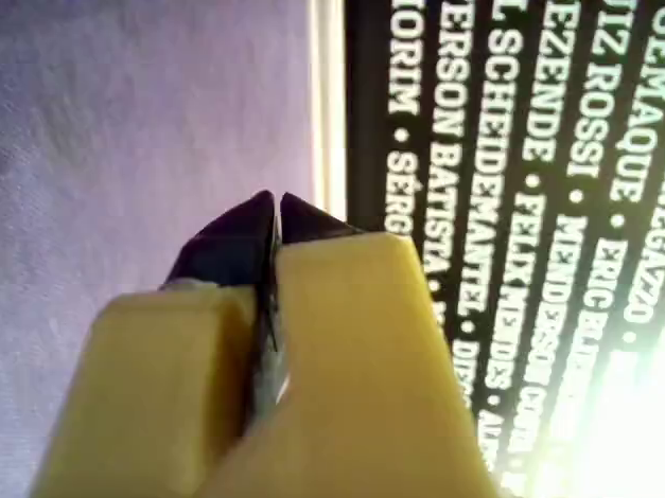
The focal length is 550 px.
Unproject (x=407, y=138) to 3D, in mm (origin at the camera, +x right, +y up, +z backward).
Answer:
(74, 109, -577)

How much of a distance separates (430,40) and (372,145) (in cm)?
11.6

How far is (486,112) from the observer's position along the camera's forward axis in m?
0.54

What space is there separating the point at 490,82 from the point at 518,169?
8.7cm

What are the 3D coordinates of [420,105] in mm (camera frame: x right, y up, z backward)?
(84, 137, -557)

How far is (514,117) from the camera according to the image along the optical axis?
531 millimetres

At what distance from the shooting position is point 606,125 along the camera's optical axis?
1.661 feet

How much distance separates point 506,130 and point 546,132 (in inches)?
1.41

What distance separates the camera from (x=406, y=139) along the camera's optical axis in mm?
577

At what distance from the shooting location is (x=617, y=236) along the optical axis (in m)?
0.55

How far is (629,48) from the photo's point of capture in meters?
0.47

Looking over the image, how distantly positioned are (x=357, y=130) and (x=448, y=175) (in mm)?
101

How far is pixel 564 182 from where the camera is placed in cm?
54.2

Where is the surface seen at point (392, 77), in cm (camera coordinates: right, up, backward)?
(5.7, 16.1, -55.3)

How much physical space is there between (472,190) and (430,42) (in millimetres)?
147

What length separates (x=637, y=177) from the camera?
51.6 centimetres

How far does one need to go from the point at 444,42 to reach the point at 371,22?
0.07m

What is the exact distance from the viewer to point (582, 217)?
0.55m
